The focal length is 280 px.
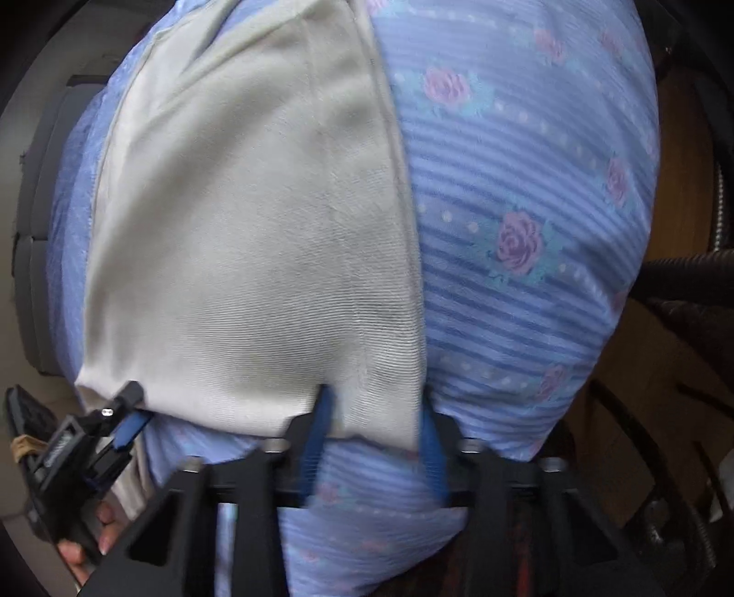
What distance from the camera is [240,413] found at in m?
0.129

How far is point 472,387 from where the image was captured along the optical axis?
0.107 m

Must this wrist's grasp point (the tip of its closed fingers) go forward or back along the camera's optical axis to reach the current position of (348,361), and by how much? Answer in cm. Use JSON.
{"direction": "back", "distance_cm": 2.6}

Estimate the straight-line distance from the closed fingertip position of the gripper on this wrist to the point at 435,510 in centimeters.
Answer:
8.8

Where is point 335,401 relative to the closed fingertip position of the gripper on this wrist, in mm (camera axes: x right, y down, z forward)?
(-16, -1, -18)

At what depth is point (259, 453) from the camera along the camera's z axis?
7.4 cm

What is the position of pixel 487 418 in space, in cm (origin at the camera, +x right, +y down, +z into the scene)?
(5.1, 4.6, 11.2)

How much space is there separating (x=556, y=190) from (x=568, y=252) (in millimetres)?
25

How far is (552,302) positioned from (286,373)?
0.113 metres

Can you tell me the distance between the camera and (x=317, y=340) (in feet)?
0.344

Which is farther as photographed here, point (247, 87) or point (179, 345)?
point (179, 345)

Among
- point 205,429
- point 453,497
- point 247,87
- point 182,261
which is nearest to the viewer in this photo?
point 453,497

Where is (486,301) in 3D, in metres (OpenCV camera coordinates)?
(0.041, -0.005, 0.097)

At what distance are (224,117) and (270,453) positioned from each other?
0.466ft

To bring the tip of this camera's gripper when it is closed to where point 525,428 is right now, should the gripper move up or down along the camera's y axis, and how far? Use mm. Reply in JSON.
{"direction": "down", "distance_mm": 20}

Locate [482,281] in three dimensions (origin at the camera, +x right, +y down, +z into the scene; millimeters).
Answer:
(39, -12, 95)

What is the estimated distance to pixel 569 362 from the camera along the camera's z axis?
4.17 inches

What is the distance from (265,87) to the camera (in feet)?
0.285

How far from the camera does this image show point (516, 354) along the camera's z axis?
0.102m

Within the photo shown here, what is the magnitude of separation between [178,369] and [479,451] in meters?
0.165

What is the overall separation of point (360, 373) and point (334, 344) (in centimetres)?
1.4

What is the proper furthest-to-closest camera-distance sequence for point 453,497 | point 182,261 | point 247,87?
point 182,261 > point 247,87 > point 453,497

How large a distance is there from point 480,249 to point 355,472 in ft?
0.393

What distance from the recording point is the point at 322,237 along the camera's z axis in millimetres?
95

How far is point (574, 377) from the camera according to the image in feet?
0.362

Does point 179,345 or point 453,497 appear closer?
point 453,497

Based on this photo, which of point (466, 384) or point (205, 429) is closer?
point (466, 384)
